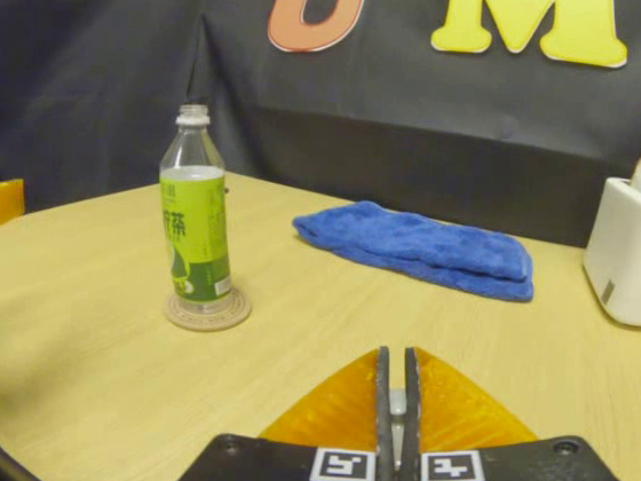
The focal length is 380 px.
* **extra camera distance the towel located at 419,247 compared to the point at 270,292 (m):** 0.07
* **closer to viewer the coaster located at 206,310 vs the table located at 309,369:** table
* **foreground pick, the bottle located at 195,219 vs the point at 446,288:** bottle located at 195,219
